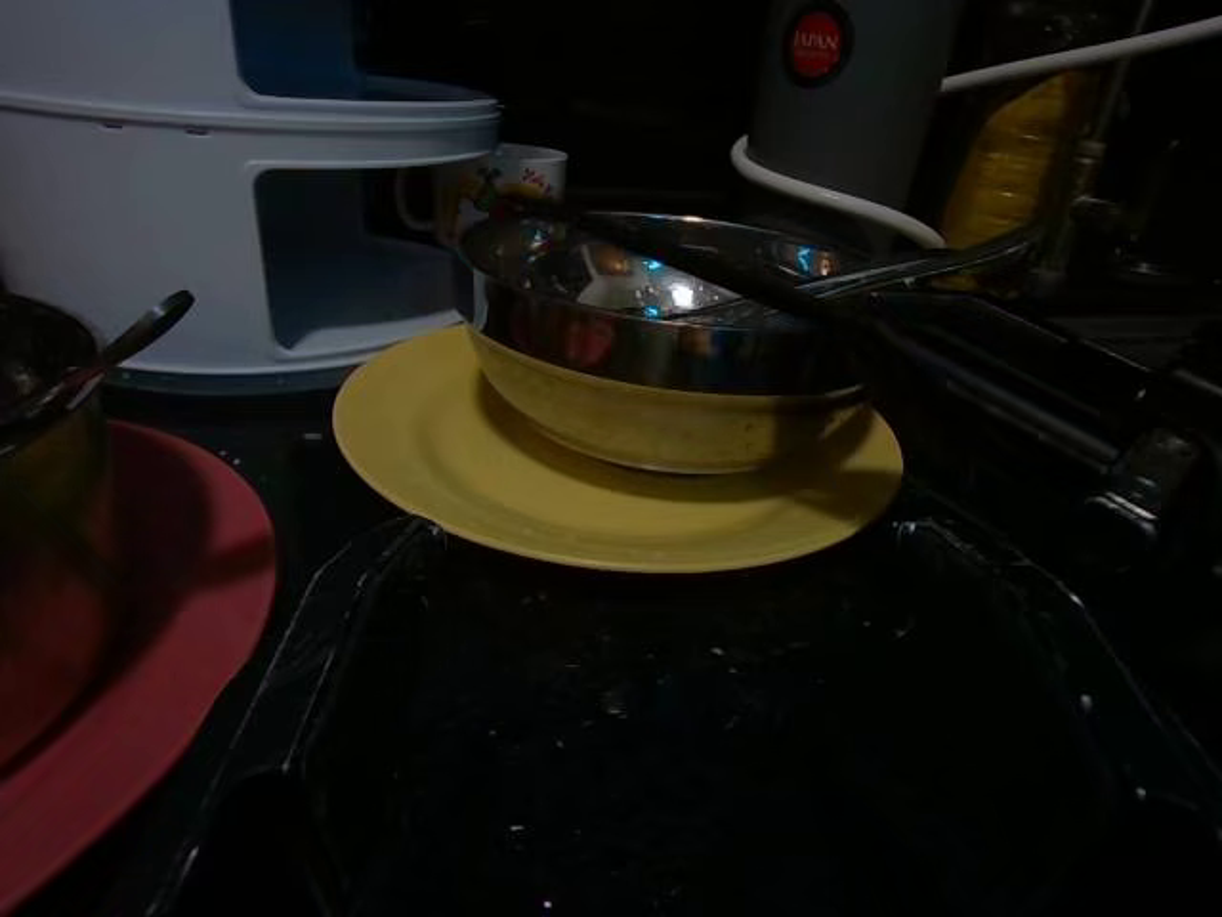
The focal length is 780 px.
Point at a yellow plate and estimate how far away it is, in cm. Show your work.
Position in the image: (575, 495)
Endpoints: (332, 410), (878, 516)
Apparent size = √((878 - 332)² + (516 - 410)²) = 556 px
Physical size ≈ 19.2 cm
Depth = focal length × physical size / apparent size = 780 × 19.2 / 556 = 26.9 cm
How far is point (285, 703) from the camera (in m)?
0.067
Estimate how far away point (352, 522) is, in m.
0.251
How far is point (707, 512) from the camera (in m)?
0.268
